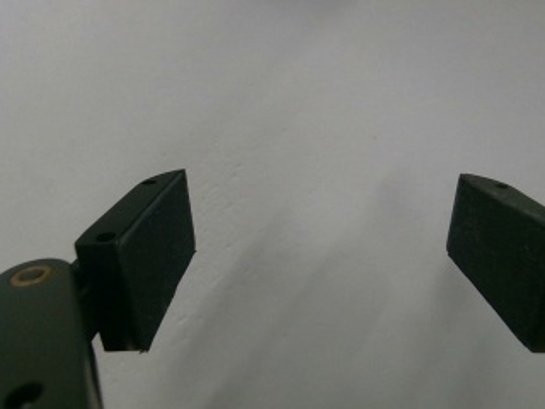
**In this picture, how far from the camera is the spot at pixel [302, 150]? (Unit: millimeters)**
about 147 mm

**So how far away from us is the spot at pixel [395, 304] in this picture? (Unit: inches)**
about 4.7 in

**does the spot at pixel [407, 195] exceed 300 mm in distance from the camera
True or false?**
false

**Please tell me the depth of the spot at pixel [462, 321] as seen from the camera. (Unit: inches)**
about 4.6 in

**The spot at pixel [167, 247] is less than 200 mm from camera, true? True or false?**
true

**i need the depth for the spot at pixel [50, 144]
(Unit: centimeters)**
about 16.4 cm

